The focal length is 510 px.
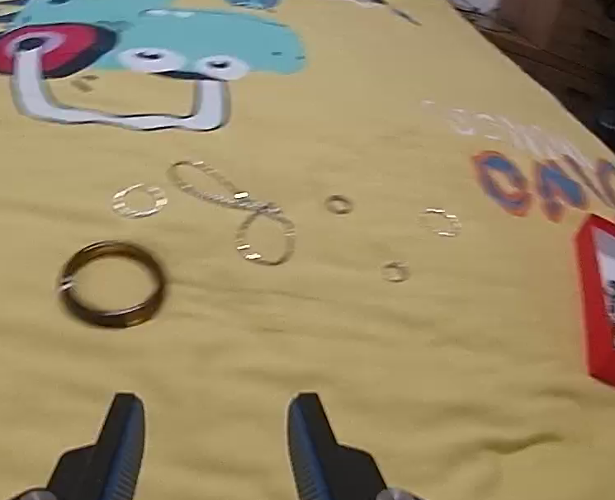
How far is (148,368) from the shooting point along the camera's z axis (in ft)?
0.968

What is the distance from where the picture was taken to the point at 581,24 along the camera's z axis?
1608 mm

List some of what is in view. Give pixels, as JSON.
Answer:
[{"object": "thin gold chain", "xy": [268, 209]}, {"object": "dark gold bangle", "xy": [112, 285]}]

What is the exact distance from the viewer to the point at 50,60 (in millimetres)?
554

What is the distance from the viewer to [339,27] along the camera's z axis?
868 mm

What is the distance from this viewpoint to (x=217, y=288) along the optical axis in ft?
1.157

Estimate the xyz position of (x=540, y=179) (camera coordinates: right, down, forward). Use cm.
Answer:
(29.7, -9.0, 59.2)

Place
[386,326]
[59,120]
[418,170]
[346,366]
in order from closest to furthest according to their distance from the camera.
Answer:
[346,366] → [386,326] → [59,120] → [418,170]

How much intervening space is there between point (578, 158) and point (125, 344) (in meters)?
0.693

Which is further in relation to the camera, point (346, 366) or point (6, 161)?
point (6, 161)

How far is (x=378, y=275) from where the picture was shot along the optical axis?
39.9 centimetres

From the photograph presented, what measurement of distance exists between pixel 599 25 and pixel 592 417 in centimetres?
185.8

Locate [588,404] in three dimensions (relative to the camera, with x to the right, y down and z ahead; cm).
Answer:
(23.6, 12.0, 35.8)

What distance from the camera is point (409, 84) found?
72.2 cm

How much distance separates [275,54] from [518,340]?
1.656ft

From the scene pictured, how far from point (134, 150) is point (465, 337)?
0.331 metres

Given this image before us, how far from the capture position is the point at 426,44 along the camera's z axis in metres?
0.933

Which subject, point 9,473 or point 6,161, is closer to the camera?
point 9,473
